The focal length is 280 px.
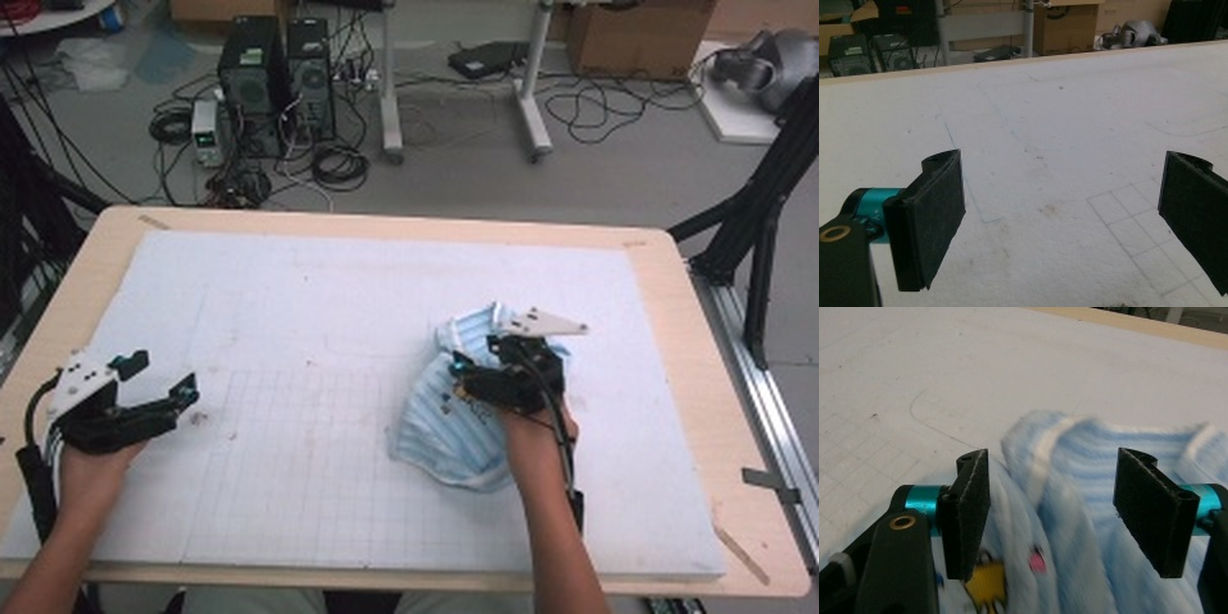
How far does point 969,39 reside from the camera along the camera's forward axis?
176.2 cm

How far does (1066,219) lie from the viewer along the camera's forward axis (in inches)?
6.87

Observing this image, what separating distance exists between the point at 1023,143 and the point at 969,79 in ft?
0.51

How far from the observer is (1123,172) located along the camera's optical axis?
0.21 meters

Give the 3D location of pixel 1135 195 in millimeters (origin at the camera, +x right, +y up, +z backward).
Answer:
(80, -29, -194)

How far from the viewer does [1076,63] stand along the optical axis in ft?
1.36

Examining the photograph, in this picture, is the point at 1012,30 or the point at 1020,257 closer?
the point at 1020,257

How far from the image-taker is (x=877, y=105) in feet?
0.95

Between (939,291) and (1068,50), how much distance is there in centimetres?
244.6

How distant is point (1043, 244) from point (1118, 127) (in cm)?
15.7

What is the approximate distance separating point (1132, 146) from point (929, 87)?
237 millimetres

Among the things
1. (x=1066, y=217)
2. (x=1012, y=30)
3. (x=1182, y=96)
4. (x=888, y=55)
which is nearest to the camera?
(x=1066, y=217)

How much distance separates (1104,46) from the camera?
2.46m

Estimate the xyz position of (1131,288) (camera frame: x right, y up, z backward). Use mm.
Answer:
(55, -69, -139)

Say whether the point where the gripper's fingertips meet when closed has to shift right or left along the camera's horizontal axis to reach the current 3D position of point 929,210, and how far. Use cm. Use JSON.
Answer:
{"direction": "left", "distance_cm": 4.0}

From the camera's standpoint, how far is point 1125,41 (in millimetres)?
2348

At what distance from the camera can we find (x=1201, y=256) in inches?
2.92

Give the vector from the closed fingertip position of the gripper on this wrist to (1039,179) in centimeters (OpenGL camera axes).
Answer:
(-0.3, -1.3, -9.2)

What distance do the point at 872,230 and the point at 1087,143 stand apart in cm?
19.8

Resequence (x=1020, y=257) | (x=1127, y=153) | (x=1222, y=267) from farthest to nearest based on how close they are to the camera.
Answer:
1. (x=1127, y=153)
2. (x=1020, y=257)
3. (x=1222, y=267)

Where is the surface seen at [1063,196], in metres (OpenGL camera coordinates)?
(0.028, -0.030, -0.191)

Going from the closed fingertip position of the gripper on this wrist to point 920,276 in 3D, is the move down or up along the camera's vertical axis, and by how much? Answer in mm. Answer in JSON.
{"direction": "down", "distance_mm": 24}

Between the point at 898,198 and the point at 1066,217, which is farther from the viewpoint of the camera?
the point at 1066,217

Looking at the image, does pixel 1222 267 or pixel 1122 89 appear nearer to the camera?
pixel 1222 267

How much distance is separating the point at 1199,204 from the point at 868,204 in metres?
0.09

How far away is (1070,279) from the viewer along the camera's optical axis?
142 millimetres

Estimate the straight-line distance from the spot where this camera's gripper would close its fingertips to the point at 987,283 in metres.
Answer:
0.07
